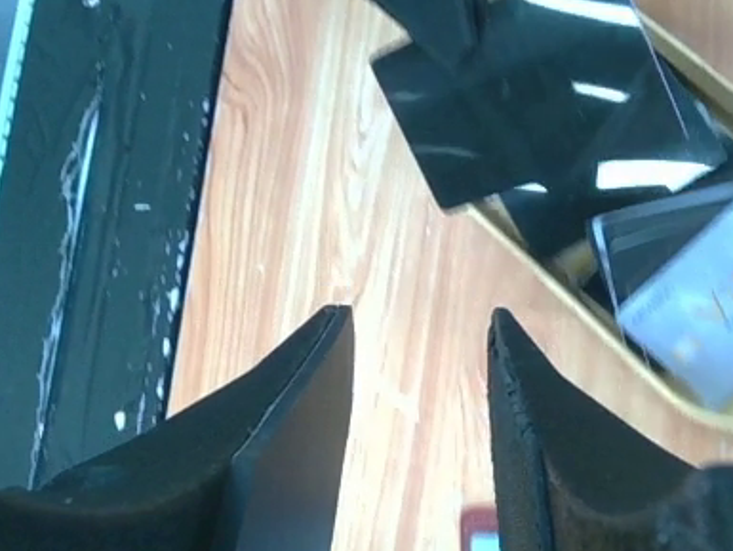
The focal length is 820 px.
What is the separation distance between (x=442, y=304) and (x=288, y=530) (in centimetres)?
26.3

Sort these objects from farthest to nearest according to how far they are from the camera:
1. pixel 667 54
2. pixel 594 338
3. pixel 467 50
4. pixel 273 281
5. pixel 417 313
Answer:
1. pixel 273 281
2. pixel 417 313
3. pixel 594 338
4. pixel 667 54
5. pixel 467 50

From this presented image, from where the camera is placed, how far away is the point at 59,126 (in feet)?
1.45

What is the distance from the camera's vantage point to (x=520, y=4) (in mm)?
214

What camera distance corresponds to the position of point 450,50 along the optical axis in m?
0.22

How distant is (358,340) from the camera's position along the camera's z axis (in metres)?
0.38

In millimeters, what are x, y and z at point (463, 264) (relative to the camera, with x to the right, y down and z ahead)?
(44, -5, 361)

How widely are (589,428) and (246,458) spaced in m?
0.04

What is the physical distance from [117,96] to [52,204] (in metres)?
0.07

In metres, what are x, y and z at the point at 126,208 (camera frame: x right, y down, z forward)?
(-0.120, -0.035, 0.426)

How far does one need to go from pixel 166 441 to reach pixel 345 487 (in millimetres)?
291

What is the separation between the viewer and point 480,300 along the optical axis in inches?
14.05

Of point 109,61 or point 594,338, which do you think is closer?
point 594,338

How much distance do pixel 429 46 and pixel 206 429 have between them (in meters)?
0.15

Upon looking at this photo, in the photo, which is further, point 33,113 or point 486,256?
point 33,113

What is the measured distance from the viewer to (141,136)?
0.43m

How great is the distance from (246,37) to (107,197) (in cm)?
10.8

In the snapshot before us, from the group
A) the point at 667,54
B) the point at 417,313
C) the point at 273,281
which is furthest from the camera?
the point at 273,281

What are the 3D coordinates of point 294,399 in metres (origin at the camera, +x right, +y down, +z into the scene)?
(-0.009, 0.015, 0.105)

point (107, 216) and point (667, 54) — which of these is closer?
point (667, 54)

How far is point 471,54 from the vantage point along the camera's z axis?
0.728 feet

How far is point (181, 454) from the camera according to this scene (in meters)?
0.09

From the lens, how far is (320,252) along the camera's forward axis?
0.39 metres
